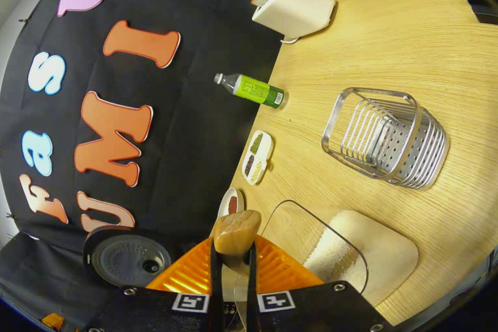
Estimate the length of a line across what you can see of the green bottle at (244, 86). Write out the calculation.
Actual size ≈ 19.9 cm
Edge pixels: (215, 76), (284, 101)
Size in pixels = √((284 − 215)² + (101 − 76)²) = 73 px
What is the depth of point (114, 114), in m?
0.714
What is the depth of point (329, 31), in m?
0.393
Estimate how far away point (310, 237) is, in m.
0.304
